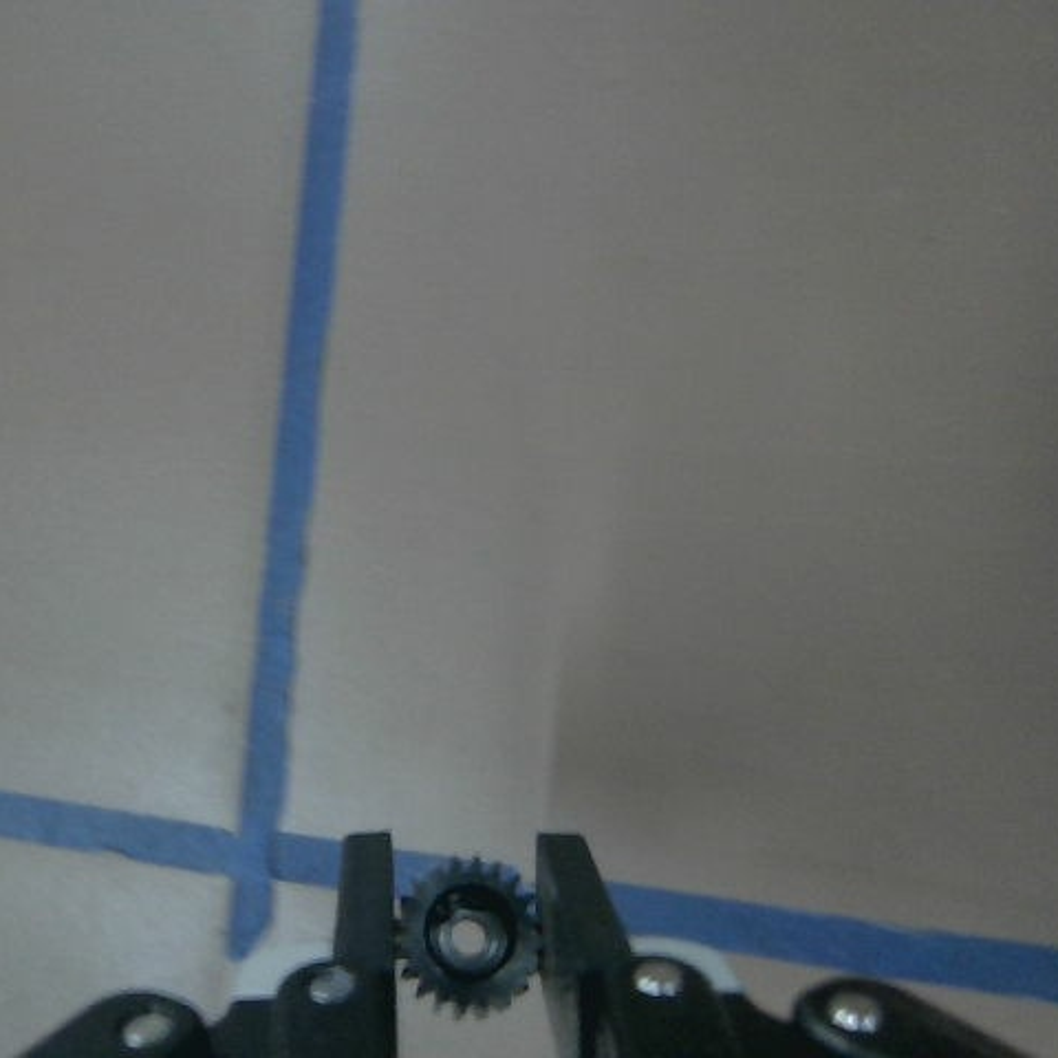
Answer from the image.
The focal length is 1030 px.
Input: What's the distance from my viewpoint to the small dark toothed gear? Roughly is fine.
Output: I'd estimate 6 inches.
